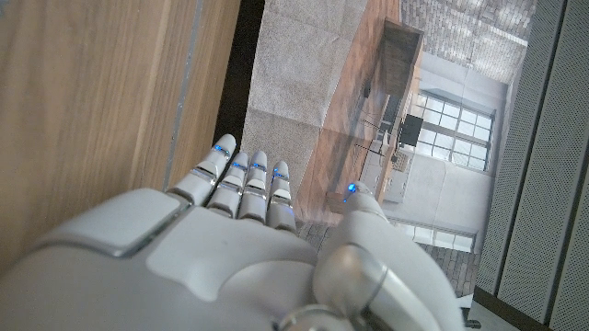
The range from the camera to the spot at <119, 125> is 17.2 centimeters.
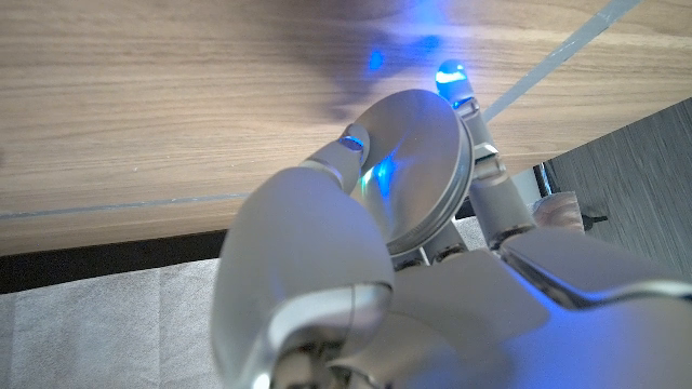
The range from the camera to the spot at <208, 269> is 49.1 centimeters.
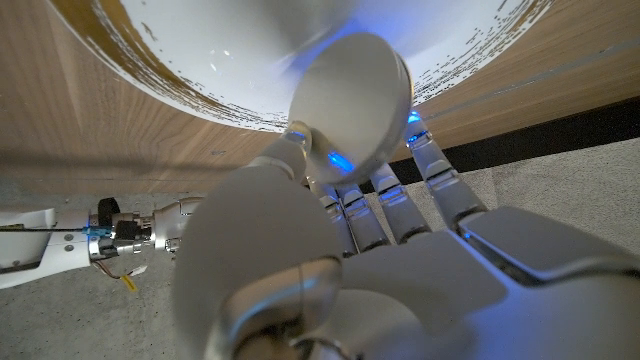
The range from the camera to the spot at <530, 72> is 22.6 centimeters.
